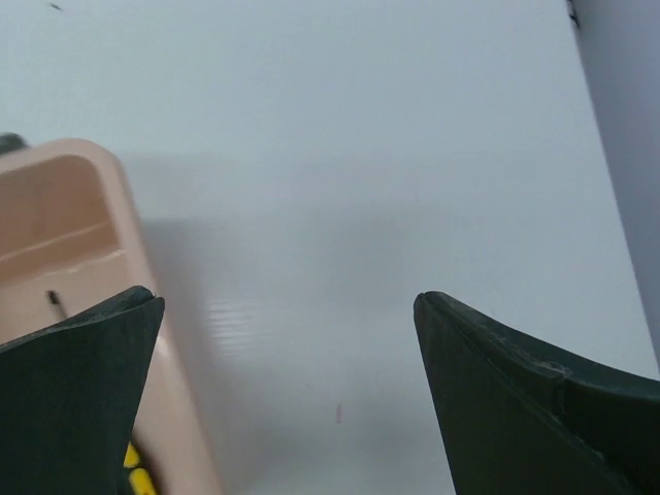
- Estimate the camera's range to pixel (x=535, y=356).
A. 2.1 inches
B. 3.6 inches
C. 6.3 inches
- B
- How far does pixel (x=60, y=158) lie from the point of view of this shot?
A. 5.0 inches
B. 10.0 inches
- B
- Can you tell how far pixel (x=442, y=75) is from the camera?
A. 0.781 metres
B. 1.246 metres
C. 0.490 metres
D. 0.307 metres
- C
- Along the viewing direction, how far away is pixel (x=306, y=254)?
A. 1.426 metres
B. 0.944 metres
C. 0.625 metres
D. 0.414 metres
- D
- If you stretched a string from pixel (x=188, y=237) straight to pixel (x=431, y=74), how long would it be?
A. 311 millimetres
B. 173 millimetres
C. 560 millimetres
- A
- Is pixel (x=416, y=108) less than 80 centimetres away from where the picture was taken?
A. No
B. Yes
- B
